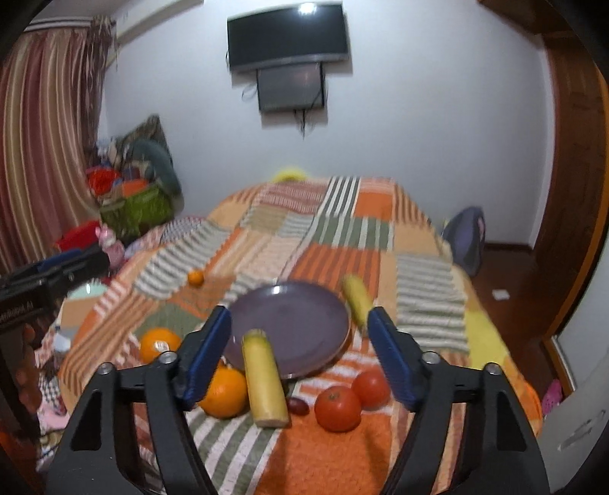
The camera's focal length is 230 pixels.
From the viewpoint of this photo, pixel (113, 167) is 1320 millimeters away.
Between the purple plate near (293, 316) and pixel (354, 430), the one lying at greater depth is the purple plate near (293, 316).
Of the pair the yellow corn cob near (264, 380) and pixel (187, 223), the one farther out is pixel (187, 223).
Relative to the camera, pixel (289, 122) is deeper than pixel (423, 287) by 913 millimeters.
